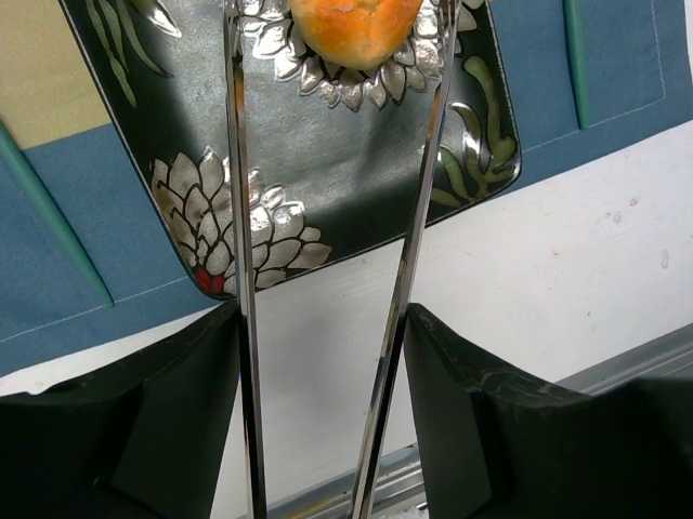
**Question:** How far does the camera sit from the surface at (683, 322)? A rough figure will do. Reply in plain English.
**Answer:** The distance from the camera to the surface at (683, 322) is 31 cm.

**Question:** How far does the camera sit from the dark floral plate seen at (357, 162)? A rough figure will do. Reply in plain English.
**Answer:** The distance from the camera to the dark floral plate seen at (357, 162) is 23 cm.

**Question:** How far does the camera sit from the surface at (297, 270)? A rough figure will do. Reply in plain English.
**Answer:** The distance from the camera to the surface at (297, 270) is 23 cm.

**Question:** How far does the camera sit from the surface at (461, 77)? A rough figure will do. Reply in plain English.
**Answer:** The distance from the camera to the surface at (461, 77) is 23 cm.

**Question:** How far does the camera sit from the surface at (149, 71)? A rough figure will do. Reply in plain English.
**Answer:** The distance from the camera to the surface at (149, 71) is 20 cm.

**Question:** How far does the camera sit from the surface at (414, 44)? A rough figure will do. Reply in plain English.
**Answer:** The distance from the camera to the surface at (414, 44) is 23 cm.

